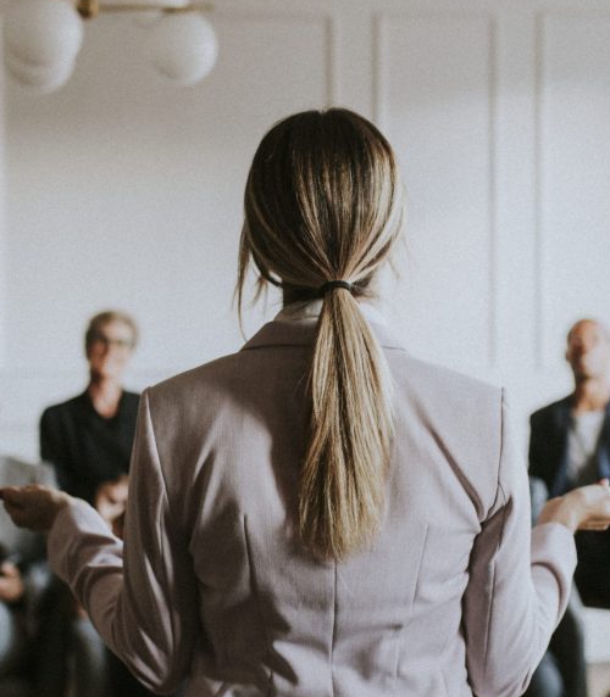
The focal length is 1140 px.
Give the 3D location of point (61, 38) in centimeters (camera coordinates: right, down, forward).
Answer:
(-68, -87, 321)

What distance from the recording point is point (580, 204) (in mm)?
5574

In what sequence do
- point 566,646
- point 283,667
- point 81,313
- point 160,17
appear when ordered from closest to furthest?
1. point 283,667
2. point 566,646
3. point 160,17
4. point 81,313

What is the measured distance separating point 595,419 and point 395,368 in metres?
3.23

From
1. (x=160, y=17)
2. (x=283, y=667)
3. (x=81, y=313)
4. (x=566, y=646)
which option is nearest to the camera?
(x=283, y=667)

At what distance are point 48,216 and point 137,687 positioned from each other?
114 inches

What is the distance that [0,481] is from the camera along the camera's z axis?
3.65 meters

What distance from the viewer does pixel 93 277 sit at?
5.49 m

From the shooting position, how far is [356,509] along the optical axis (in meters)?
1.08

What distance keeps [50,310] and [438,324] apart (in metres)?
1.88

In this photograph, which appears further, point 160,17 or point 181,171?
point 181,171

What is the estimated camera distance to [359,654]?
44.0 inches

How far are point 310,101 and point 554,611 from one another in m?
4.54

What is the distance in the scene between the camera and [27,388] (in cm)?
543

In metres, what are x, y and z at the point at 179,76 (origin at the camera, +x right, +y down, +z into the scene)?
(-0.40, -0.88, 3.68)

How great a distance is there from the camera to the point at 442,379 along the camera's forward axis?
114 centimetres

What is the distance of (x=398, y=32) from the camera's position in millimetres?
5541

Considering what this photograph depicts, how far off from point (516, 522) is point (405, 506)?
0.12 m

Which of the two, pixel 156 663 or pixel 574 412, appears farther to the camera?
pixel 574 412

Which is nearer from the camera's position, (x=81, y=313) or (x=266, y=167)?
(x=266, y=167)

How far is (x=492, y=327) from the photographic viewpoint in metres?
5.54

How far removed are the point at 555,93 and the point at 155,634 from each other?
4854mm

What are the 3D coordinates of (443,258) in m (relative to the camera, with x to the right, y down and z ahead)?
(0.68, -0.44, 5.54)
